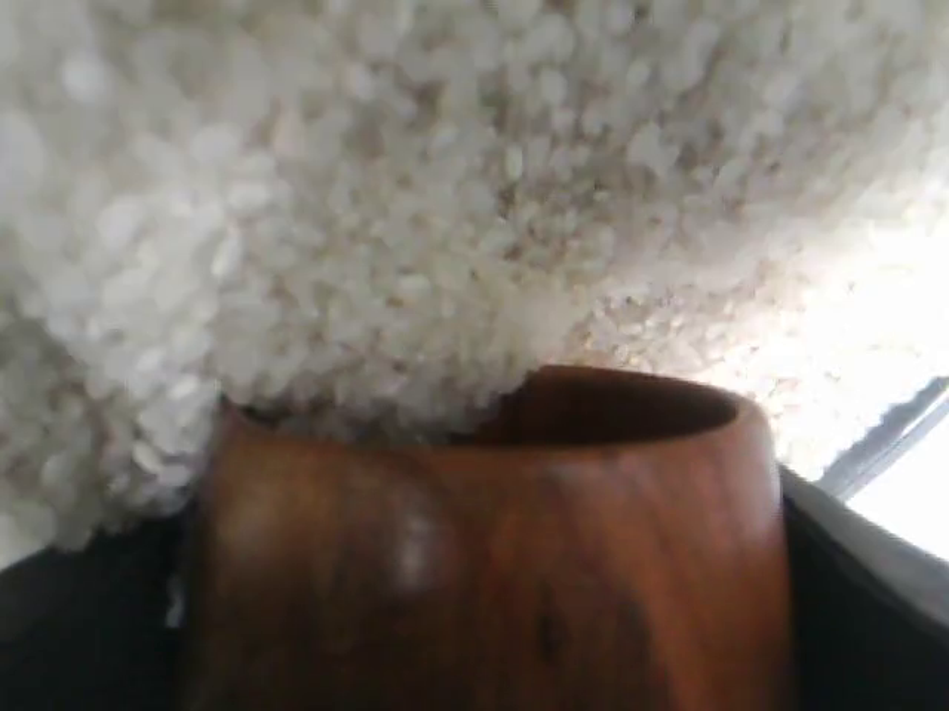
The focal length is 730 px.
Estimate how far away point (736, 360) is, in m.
0.130
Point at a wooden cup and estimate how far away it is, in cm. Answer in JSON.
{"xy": [490, 520], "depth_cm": 6.7}
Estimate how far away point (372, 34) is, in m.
0.065
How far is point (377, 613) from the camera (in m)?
0.067
